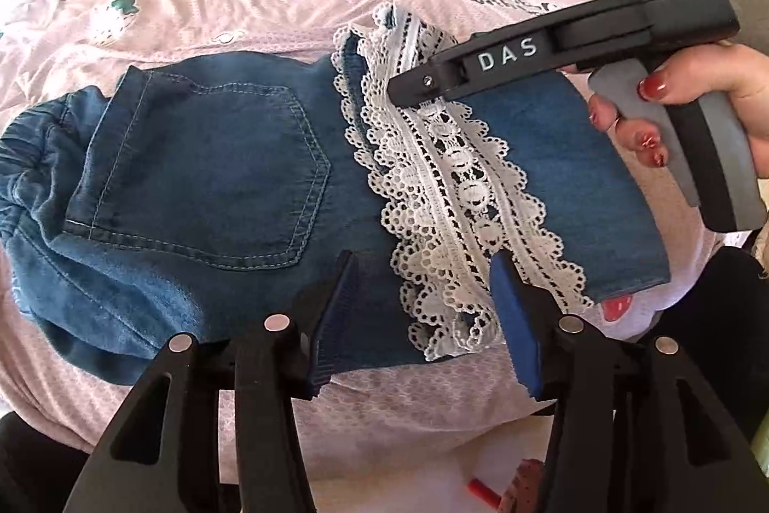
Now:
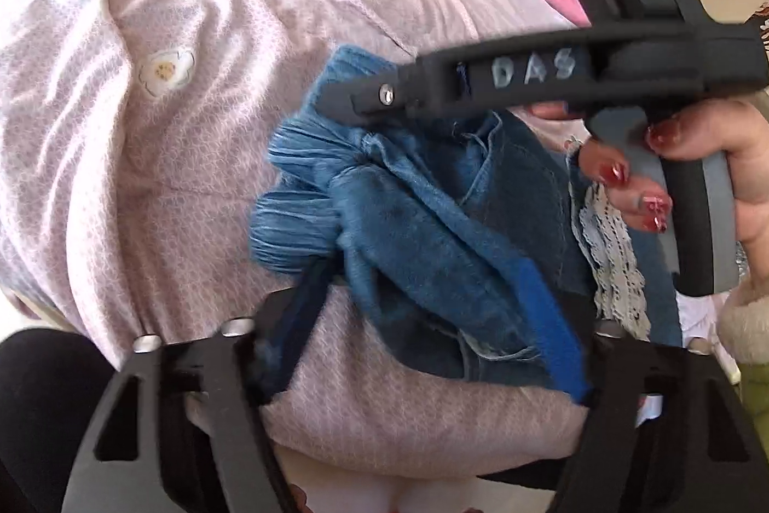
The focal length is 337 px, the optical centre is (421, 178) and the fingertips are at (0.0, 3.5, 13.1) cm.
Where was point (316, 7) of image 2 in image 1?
[72, 84]
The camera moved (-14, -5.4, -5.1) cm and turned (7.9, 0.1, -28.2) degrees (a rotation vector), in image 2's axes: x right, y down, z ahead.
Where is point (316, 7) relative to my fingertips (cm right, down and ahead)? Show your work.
Same point in image 1: (72, 84)
Lens distortion: too large to triangulate
Depth by eye ≈ 21.6 cm
Right of the camera ≈ -7.7 cm
Down from the camera ≈ -12.5 cm
Offset = (right, down, depth) − fingertips = (-7.7, -12.5, 21.6) − (0.0, 3.5, 13.1) = (-7.7, -16.0, 8.5) cm
If I closed now, would that point be between the fingertips? no
